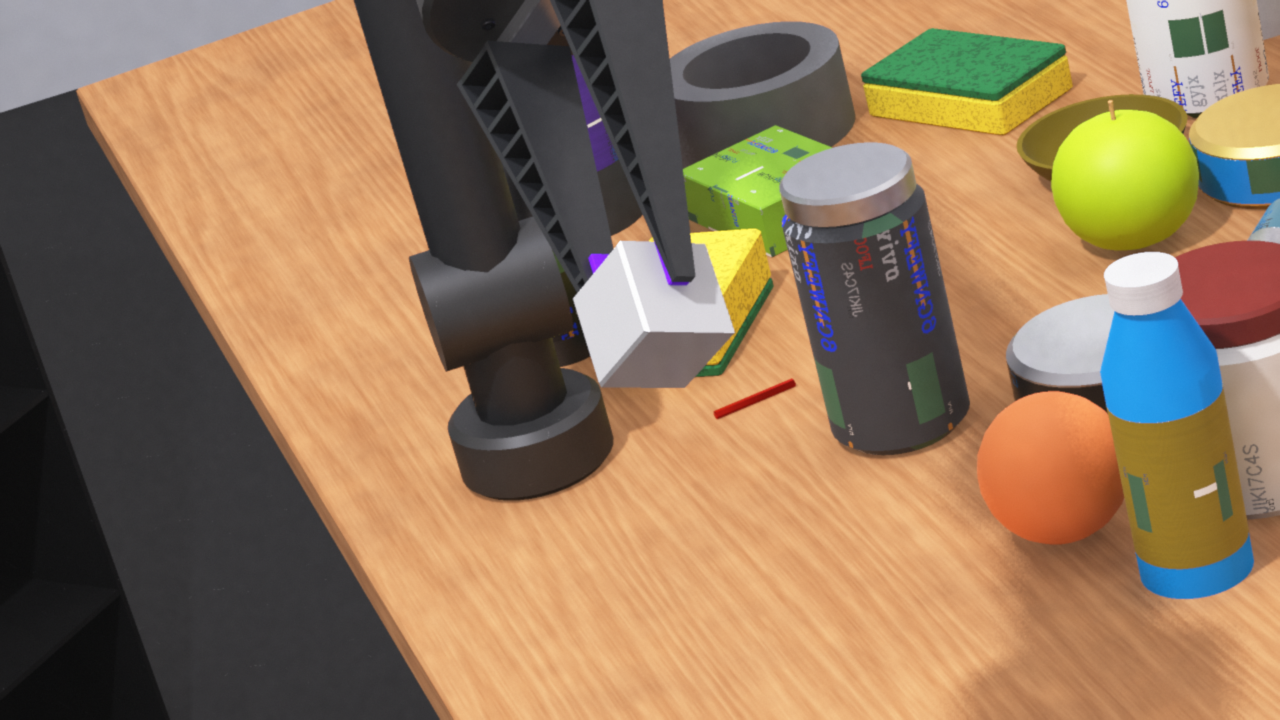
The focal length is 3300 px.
How long would a straight line from the jar @ (873, 298) to the bottle @ (1172, 435) be?
A: 0.11 metres B: 0.37 metres C: 0.21 metres D: 0.06 metres
C

Is the distance from the camera to the sponge @ (967, 81) smaller than the distance from the camera to the bottle @ (1172, 435)?
A: No B: Yes
A

Work out which of the point at (599, 701) and the point at (1105, 7) is closer to the camera.
A: the point at (599, 701) B: the point at (1105, 7)
A

Could you tell me how far apart the sponge @ (967, 81) and the point at (1105, 7) really are?
A: 0.31 metres B: 0.17 metres C: 0.58 metres D: 0.09 metres
B

Please tell me the depth of the jar @ (873, 298) as seen from the camera.
A: 1.51 metres B: 2.55 metres
A

